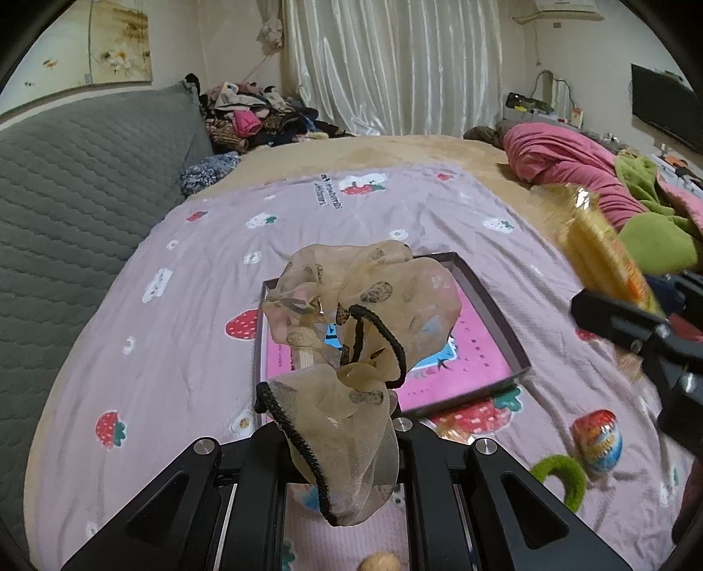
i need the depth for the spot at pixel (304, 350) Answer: Approximately 3.8 inches.
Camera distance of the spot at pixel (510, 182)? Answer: I'd estimate 29.1 inches.
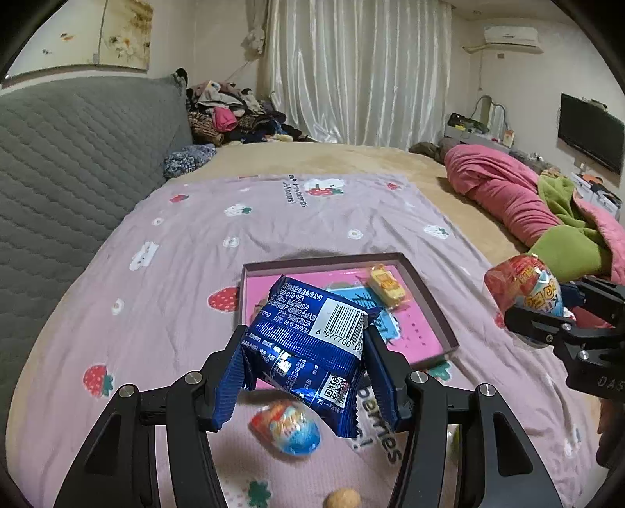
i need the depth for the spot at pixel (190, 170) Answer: Approximately 38.9 inches.
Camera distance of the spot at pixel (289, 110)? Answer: I'd estimate 79.7 inches.
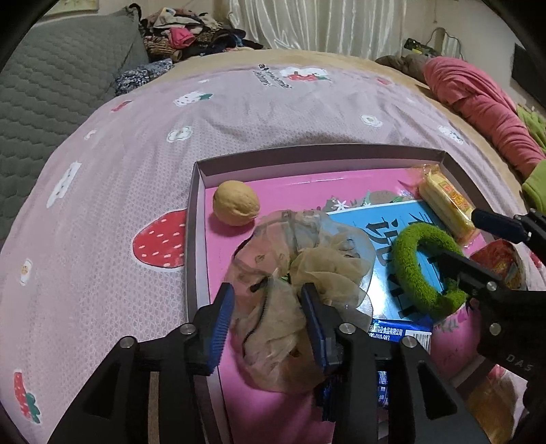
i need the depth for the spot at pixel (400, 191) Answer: Approximately 7.3 inches.
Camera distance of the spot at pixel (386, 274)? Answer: I'd estimate 5.4 inches.
